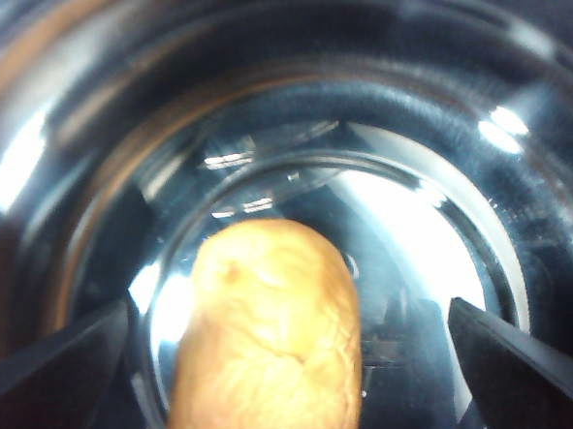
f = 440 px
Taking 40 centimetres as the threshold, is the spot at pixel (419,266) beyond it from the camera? No
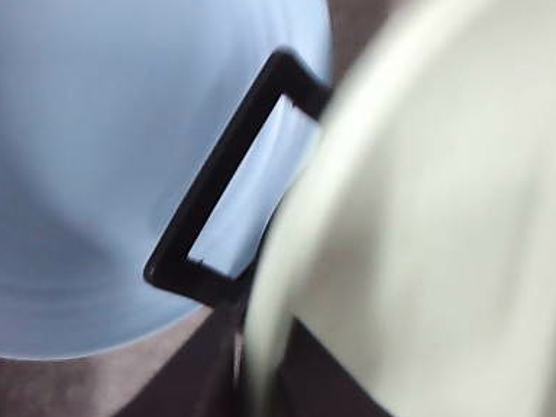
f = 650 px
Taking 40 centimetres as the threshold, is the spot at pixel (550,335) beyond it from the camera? No
